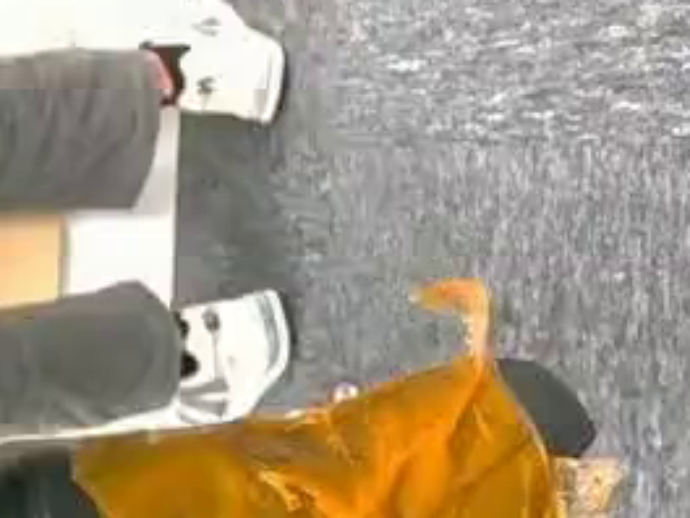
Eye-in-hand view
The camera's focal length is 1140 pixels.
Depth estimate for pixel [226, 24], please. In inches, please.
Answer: 46.1 inches.
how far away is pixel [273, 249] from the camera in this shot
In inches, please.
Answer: 45.1 inches.
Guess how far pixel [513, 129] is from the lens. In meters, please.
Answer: 0.841 meters.
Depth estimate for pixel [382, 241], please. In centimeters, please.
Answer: 99.0 centimeters.
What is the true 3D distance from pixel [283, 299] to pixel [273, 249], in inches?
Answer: 2.0 inches.
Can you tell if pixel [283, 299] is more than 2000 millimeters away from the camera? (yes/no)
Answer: No.
